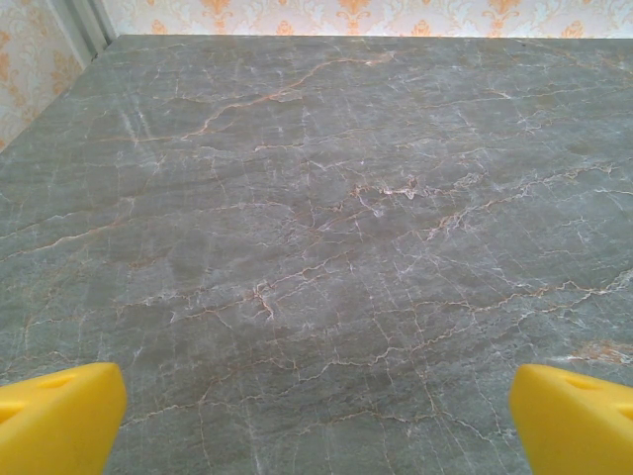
the surface at 163,322 distance from viewpoint: 19 cm.
the surface at 373,117 depth estimate: 29 cm.
farther from camera (the surface at 145,152 vs the surface at 612,215): The surface at 145,152.
camera proximity the surface at 19,445 vs the surface at 369,256: The surface at 19,445.
depth at the surface at 459,336: 18 cm.
